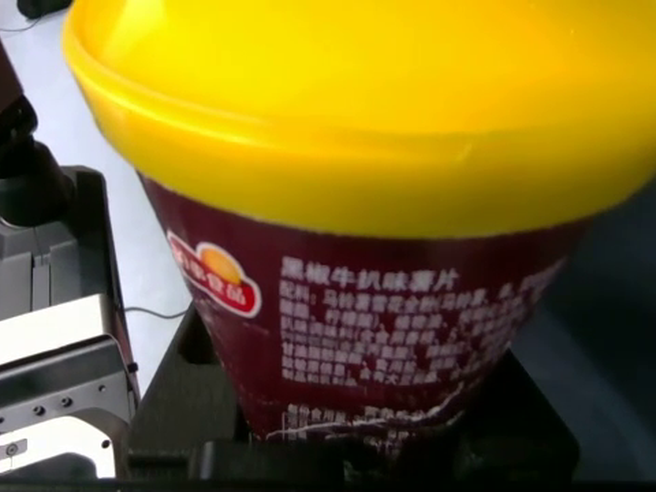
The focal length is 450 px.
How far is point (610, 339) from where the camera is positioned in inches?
10.48

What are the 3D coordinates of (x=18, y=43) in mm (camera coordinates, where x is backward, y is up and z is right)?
(-2366, 1159, -1761)

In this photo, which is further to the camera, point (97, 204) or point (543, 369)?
point (97, 204)

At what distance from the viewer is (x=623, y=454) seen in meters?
0.235

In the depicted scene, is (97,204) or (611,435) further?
(97,204)

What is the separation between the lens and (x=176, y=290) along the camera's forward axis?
137.9 cm

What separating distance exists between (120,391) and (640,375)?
405 mm

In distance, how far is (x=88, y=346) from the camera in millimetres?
410

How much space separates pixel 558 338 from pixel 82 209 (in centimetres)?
48.7

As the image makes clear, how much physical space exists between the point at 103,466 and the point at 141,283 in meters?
1.159

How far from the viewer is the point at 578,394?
0.252 m

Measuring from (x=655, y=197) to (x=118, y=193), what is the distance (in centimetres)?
167.5

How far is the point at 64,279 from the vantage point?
0.449m

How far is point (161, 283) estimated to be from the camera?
4.602 ft

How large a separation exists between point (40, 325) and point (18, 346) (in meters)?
0.026

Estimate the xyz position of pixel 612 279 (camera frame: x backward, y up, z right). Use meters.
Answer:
(-0.285, -0.020, 0.170)

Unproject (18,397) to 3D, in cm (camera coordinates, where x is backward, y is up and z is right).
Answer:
(-39.5, -14.4, -29.3)

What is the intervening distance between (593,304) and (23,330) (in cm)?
47.5

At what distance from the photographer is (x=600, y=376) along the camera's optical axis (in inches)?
10.07

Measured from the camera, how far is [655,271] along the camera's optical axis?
28.5 cm

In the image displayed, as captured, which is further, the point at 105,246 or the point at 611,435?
the point at 105,246
